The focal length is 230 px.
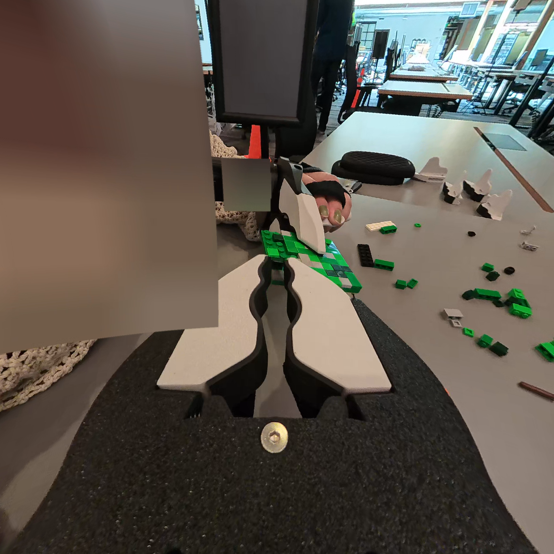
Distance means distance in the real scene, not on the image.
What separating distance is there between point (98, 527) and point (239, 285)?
0.074m

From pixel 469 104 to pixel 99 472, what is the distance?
24.026 ft

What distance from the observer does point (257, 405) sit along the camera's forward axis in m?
0.192

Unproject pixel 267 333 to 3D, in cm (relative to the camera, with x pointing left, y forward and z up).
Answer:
(0.9, 24.1, -5.8)

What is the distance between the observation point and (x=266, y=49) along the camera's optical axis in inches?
22.09

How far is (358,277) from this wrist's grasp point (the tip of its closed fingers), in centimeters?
19.2

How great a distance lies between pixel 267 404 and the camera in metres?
0.192

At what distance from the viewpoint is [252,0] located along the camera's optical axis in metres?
0.513

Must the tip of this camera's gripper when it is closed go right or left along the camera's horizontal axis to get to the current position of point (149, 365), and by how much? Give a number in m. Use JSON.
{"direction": "left", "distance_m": 0.037}

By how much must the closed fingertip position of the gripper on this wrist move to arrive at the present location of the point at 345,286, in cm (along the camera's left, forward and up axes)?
(-4.6, 1.3, -1.6)

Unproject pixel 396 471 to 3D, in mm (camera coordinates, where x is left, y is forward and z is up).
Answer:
(-23, 45, -37)

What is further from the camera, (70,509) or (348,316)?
(348,316)

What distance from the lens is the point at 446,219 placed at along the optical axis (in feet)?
1.346

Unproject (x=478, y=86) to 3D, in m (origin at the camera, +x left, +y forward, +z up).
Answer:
(-3.915, 4.521, 3.702)

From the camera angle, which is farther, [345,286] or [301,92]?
[301,92]

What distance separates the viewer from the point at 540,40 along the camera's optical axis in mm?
4050

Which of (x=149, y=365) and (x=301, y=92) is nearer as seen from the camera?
(x=149, y=365)

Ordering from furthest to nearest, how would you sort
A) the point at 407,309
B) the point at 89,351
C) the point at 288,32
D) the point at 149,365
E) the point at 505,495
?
the point at 288,32 > the point at 407,309 > the point at 89,351 > the point at 505,495 > the point at 149,365

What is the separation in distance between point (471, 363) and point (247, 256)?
27.5cm

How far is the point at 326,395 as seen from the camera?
0.216ft

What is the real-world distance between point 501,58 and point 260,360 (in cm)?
735.2

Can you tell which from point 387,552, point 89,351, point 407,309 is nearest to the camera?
point 387,552

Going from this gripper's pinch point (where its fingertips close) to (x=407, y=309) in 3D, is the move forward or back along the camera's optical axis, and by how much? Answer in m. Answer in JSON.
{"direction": "forward", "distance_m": 0.123}

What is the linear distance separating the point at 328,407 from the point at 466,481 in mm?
29

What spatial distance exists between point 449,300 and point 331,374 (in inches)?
11.10

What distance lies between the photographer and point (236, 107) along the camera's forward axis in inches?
24.80

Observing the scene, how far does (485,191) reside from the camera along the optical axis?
0.518 metres
